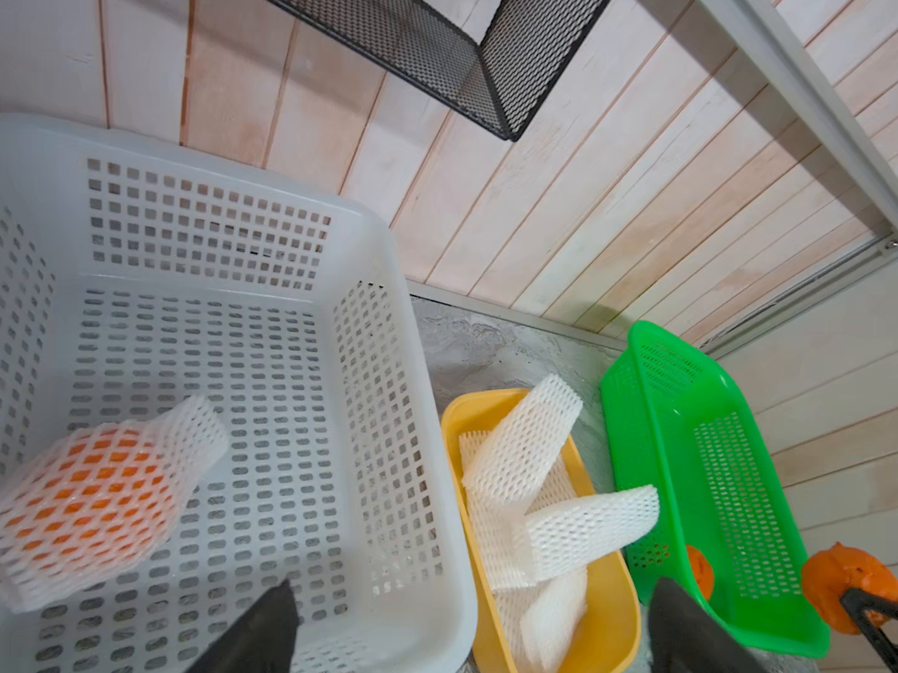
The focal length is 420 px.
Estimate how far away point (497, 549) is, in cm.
37.2
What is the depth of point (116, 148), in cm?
27.1
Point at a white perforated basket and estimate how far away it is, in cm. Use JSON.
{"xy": [181, 157], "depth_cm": 29.4}
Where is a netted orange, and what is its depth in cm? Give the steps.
Position in the image: (86, 496)
Edge pixels: (58, 441), (146, 558)
Apparent span = √((146 - 58)² + (558 - 441)²) = 146 px
Real span ≈ 7.3 cm
Depth = focal length × real span / apparent span = 420 × 7.3 / 146 = 21.0 cm
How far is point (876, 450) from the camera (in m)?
0.638
